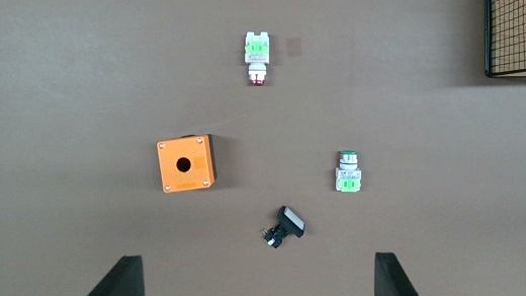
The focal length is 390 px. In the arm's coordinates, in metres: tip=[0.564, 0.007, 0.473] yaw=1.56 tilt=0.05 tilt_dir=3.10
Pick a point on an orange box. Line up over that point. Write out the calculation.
Orange box: pixel (187, 166)
Going straight down, the gripper lands at: (280, 140)
Offset right in the image ≈ -0.140 m
Offset up in the image ≈ -0.031 m
Image right, in the arm's axes = (cos(yaw), sin(yaw)) = (cos(1.56), sin(1.56)) = (0.011, 1.000)
Image up, in the arm's axes = (-sin(yaw), cos(yaw)) = (-1.000, 0.011)
Move = offset right × image right + offset up × image up = -0.140 × (0.011, 1.000) + (-0.031) × (-1.000, 0.011) = (0.029, -0.140) m
Goal = tip + move = (0.564, 0.007) + (0.029, -0.140) = (0.593, -0.133) m
Length of the move = √(0.029² + (-0.140)²) = 0.143 m
Lined up before the move (within 0.02 m)? 0.143 ≥ 0.02, so no
